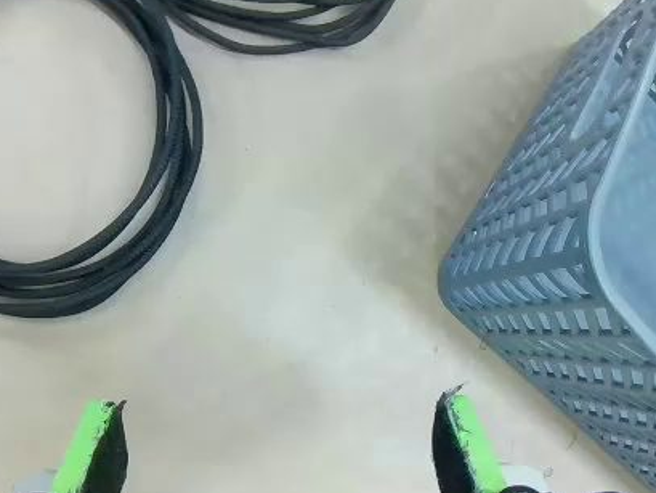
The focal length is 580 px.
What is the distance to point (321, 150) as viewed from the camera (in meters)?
0.270

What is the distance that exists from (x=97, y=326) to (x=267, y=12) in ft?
0.546

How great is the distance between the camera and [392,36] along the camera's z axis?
0.951 ft

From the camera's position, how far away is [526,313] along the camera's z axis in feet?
0.696

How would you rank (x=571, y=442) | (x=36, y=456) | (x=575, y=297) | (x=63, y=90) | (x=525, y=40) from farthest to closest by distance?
(x=525, y=40) > (x=571, y=442) > (x=63, y=90) > (x=36, y=456) > (x=575, y=297)

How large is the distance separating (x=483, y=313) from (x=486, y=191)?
2.77 inches

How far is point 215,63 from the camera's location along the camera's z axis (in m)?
0.263

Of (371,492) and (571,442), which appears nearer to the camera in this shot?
(371,492)

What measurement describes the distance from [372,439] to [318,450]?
0.026 m

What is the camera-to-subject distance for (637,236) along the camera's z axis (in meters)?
0.311

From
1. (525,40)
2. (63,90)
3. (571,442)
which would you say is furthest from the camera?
(525,40)

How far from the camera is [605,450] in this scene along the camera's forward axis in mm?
285

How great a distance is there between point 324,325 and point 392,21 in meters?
0.162

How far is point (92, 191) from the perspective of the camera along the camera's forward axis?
0.240 metres

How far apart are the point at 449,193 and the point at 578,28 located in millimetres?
155

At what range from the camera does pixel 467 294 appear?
0.245 m

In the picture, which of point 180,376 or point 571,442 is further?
point 571,442

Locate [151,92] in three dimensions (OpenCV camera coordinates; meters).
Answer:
(-0.081, -0.072, 0.252)

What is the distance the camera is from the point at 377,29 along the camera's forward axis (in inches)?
11.34

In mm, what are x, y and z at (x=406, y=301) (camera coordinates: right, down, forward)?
(37, 26, 270)

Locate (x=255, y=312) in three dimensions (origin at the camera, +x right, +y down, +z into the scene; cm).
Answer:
(-3.1, 2.9, 25.1)

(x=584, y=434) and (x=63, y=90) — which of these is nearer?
(x=63, y=90)

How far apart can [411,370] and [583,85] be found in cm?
15.2
